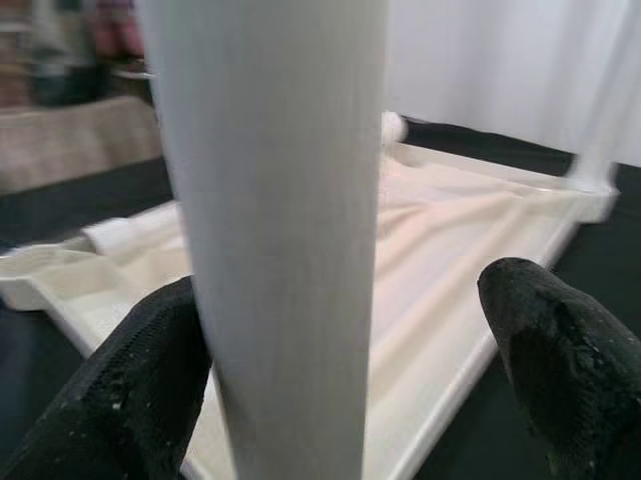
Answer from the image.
Prompt: How far from the camera would you say the leg at column 279, row 200 is?
Response: About 58 mm

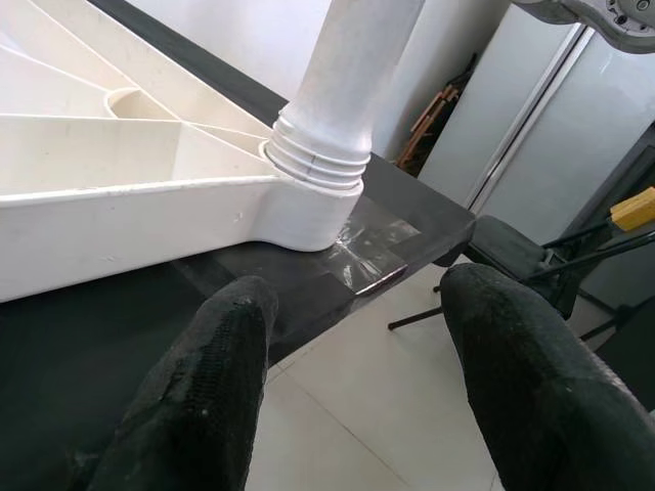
Prompt: How far from the camera would you say pixel column 296, row 185 is?
Response: About 213 mm

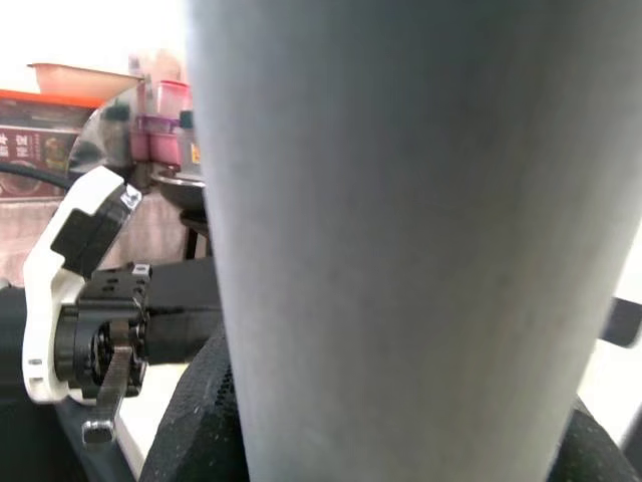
Prompt: How far from the camera would you say the leg at column 401, row 231 is?
Response: About 51 mm

